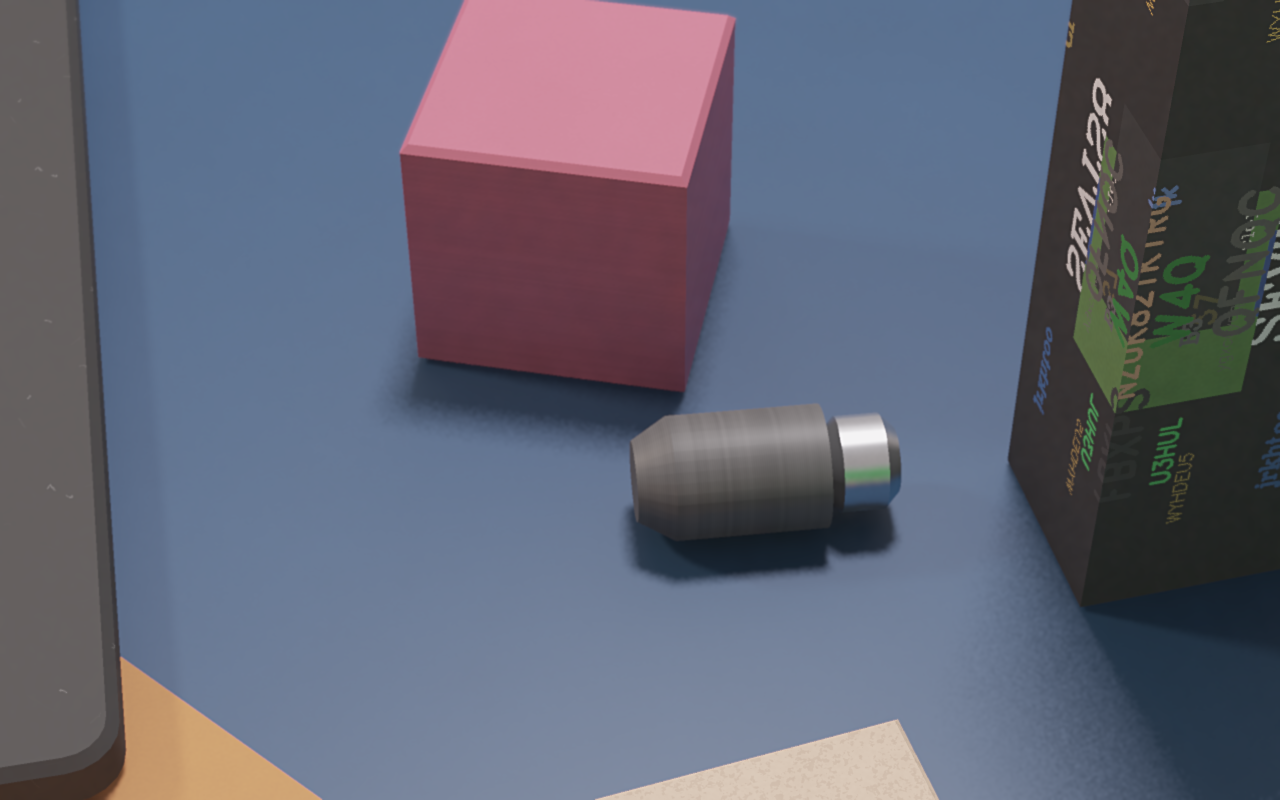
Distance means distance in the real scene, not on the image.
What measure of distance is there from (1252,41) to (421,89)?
249mm

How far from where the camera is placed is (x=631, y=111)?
474mm

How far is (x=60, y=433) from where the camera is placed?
1.551 ft

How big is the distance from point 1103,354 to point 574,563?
0.357ft

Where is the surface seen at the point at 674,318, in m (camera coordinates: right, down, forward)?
(0.007, -0.016, 0.483)

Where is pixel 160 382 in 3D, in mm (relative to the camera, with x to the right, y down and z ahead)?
(-98, -4, 501)

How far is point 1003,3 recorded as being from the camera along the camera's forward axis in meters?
0.597

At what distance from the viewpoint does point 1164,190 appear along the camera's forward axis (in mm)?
387

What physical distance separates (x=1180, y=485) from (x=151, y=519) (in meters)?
0.194

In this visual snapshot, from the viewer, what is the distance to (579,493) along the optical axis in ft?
1.567

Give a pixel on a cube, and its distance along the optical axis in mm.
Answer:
(571, 188), 465 mm

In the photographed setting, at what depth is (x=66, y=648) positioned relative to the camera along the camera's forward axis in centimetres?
43.4

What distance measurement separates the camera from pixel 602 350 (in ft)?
1.617

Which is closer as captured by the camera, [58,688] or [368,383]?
[58,688]

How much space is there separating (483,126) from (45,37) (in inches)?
5.80

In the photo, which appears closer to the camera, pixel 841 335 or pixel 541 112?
pixel 541 112

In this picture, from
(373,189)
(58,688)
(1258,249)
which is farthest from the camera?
(373,189)

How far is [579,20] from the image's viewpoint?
0.496 m
